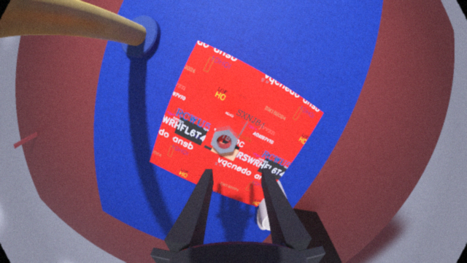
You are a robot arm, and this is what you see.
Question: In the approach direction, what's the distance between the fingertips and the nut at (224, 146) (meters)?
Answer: 0.086m

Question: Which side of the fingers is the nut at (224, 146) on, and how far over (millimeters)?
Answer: 17mm left

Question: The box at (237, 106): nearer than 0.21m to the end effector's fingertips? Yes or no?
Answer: yes

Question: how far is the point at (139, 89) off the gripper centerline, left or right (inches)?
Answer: 8.1in left

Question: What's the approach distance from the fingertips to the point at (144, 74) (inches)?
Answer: 7.2in

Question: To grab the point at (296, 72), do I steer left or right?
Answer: right

